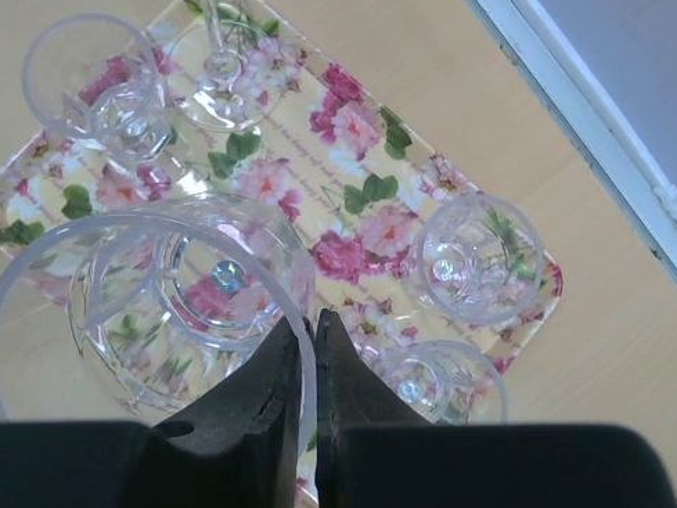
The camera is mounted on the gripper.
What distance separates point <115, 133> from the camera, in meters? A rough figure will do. 0.33 m
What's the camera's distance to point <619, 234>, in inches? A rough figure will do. 14 in
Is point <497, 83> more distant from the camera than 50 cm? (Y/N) N
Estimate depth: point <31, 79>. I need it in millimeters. 330 mm
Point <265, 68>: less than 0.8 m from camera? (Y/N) Y
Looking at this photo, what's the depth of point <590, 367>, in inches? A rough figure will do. 13 in
